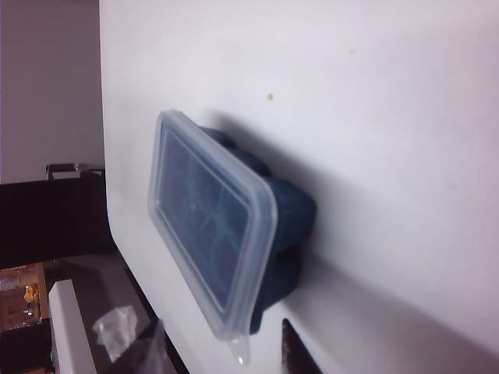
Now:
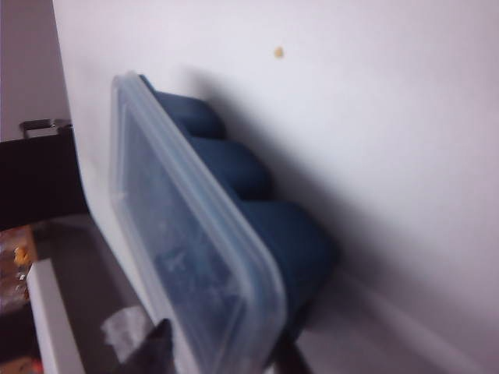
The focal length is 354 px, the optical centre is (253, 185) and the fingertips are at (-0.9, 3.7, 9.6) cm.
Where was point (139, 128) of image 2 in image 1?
[178, 144]
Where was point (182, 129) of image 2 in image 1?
[212, 137]
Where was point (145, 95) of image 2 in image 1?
[185, 120]
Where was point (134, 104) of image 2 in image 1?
[177, 126]
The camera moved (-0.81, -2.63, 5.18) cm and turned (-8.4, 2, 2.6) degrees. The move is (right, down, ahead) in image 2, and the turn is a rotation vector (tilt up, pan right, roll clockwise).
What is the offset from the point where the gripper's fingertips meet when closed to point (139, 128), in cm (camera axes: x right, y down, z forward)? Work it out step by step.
In image 1: (178, 144)
Lens distortion: small
Without the rotation = (178, 144) rotated by (8.4, -2, -2.6) degrees = (160, 93)
Shift in y = 93 - 128 = -35 px
Pixels from centre = 93 - 185 = -92 px
Depth = (focal length · move down - pixels from centre · move ahead) / shift = (354 · (-2.63) - (-92) · 5.18) / (-35) = (-931.02 - (-476.56)) / (-35) = -454.46 / (-35) = 13.0 cm
Right of the camera = (x - centre x) · depth / focal length = (139 - 253) · 13.0 / 354 = -4.2 cm
Down from the camera = (y - centre y) · depth / focal length = (128 - 185) · 13.0 / 354 = -2.1 cm
From the fingertips = (right, down, depth) - fingertips = (-4.2, -2.1, 13.0) - (-0.9, 3.7, 9.6) = (-3.3, -5.8, 3.4) cm
Would the fingertips close on that exact spot? no
